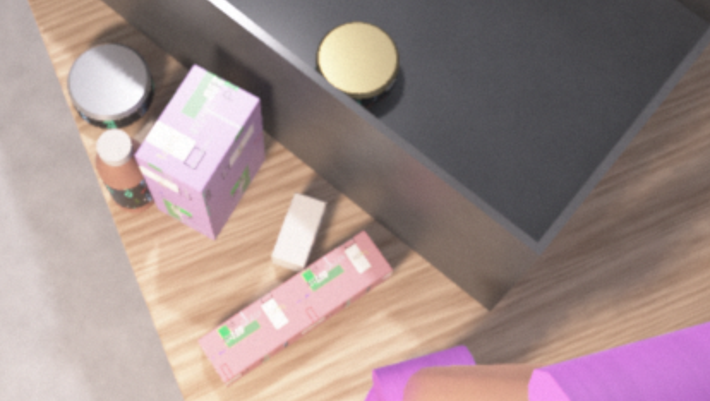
Compare the bottle at (122, 172) with the surface at (491, 55): which one is closer to the camera? Tell me briefly.
That's the bottle at (122, 172).
camera to the can at (110, 86) distance pls
Tell me briefly.
Around 103.1 centimeters.
Tell me the distance between the camera and the surface at (282, 240). Tell me briefly.
I'd estimate 99.8 centimeters.
what depth is the surface at (33, 194) at
Tell me briefly.
191.7 centimeters.
What is the distance between the camera and the surface at (350, 184)? Tell me briefly.
Roughly 100.2 centimeters from the viewpoint.
how far between the bottle at (122, 172) and the can at (110, 86)
Tell me briefly.
It's about 13.8 centimeters.
the surface at (126, 59) further than 40 centimeters from cam
yes
Say the depth of the surface at (592, 136). Tell me briefly.
The depth is 107.6 centimeters.
